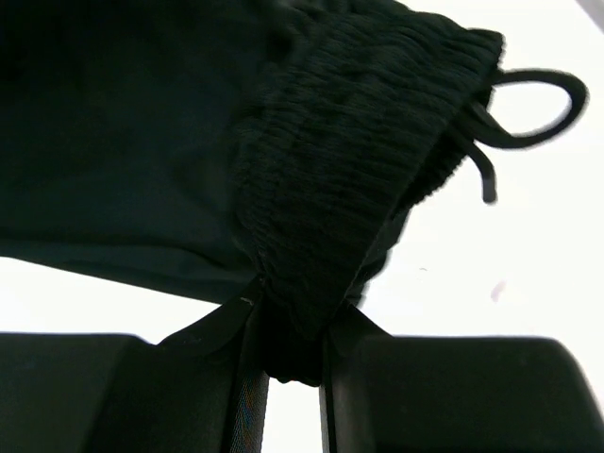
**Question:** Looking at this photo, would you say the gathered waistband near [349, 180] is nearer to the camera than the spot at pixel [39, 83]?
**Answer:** Yes

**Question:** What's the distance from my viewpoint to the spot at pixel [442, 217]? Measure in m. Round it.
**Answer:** 0.35 m

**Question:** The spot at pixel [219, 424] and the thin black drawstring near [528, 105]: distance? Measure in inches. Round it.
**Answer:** 16 in

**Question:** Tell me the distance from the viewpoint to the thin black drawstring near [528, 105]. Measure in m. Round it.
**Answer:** 0.35 m

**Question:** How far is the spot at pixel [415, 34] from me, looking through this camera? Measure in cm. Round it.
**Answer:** 10 cm

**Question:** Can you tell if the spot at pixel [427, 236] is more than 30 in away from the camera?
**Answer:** No

